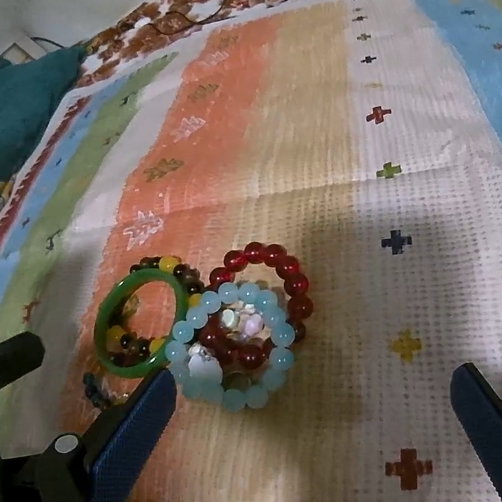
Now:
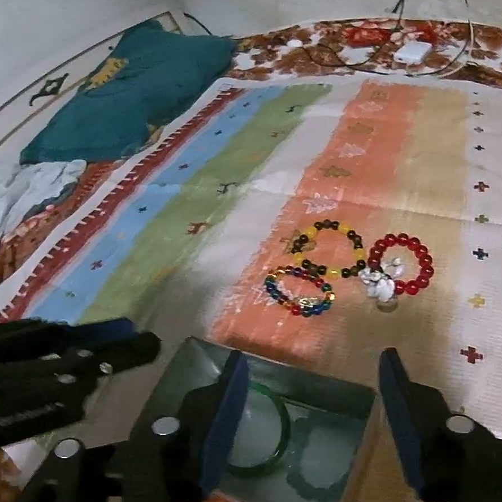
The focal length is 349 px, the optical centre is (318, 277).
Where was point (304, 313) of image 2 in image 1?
hidden
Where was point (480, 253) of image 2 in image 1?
[395, 241]
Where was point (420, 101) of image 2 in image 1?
[281, 29]
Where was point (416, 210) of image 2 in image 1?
[275, 189]
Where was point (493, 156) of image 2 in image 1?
[392, 64]
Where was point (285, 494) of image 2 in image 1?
out of view
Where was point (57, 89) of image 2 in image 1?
out of view
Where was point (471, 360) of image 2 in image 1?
[409, 483]
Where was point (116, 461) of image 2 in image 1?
on the gripper
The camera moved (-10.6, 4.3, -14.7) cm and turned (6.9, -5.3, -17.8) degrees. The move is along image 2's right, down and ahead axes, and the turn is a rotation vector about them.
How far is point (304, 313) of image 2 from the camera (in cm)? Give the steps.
In image 1: hidden, so can't triangulate
Depth by eye ≈ 31.5 cm
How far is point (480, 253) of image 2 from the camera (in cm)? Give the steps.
In image 1: (395, 241)
Lens distortion: too large to triangulate
Depth by eye ≈ 33.1 cm
